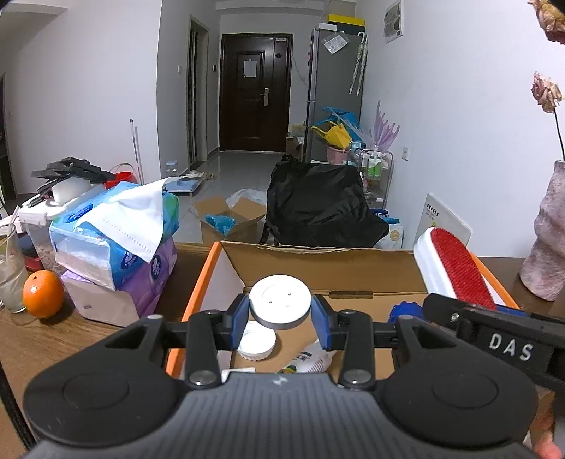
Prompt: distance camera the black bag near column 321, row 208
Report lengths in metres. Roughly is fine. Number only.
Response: 1.32

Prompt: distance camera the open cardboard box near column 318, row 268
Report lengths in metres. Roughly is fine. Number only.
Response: 0.30

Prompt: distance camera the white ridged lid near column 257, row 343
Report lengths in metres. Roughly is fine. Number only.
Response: 0.23

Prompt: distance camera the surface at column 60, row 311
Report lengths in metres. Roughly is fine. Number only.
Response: 0.24

